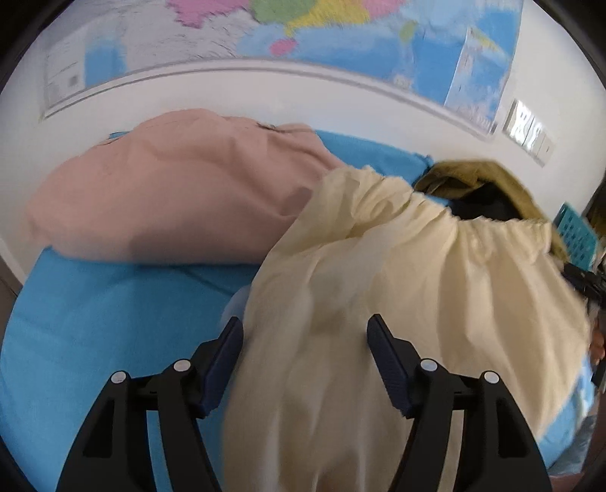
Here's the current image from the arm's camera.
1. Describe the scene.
A large piece of cream fabric hangs bunched up in front of black gripper fingers, over a bright blue surface. A pink bundle of fabric lies to the left, with brown and black cloth behind on the right. A colourful map and some switches are on the white wall, and part of another black gripper shows at the right edge.
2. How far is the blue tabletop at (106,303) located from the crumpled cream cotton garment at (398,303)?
21.3 centimetres
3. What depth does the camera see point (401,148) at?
35.8 centimetres
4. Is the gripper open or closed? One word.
Open
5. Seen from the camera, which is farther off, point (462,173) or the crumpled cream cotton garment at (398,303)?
point (462,173)
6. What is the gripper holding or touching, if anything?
Possibly the cream fabric in front of it
